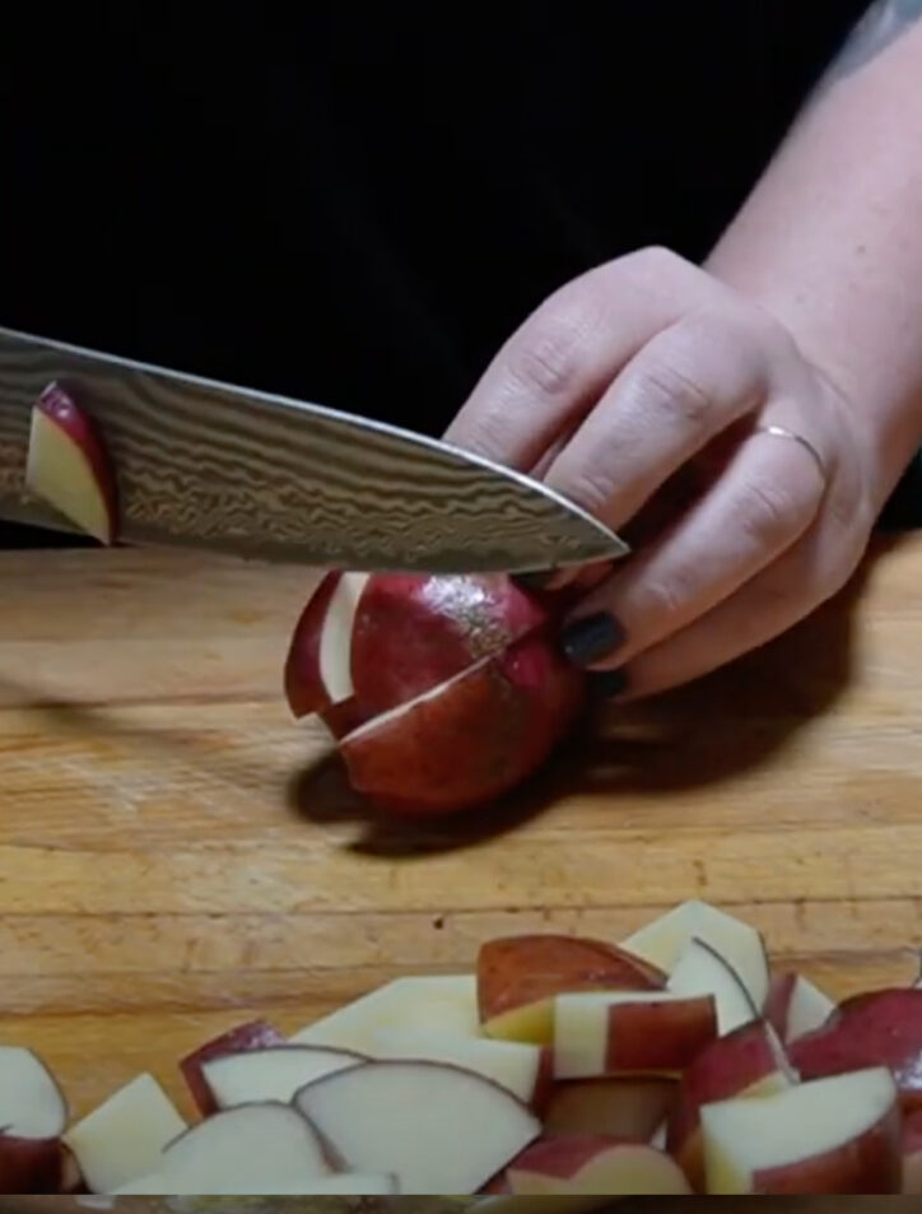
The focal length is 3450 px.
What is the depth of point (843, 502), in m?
0.847
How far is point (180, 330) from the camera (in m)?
0.955
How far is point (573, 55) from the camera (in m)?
0.934
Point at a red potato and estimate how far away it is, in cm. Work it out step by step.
Pixel: (400, 637)
Edge pixels: (285, 668), (538, 599)
Size in pixels = sqrt((538 - 285)^2 + (668 - 599)^2) = 262 px
True size ≈ 6.2 cm
Distance from the camera = focal length * true size / size in pixels = 3450 * 6.2 / 262 = 81.6 cm
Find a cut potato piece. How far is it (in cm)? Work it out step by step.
Pixel: (419, 1122)
Edge pixels: (294, 1102), (531, 1140)
Size in pixels = sqrt((531 - 294)^2 + (1140 - 1102)^2) = 240 px
True size ≈ 5.0 cm
Distance from the camera = focal length * true size / size in pixels = 3450 * 5.0 / 240 = 71.9 cm
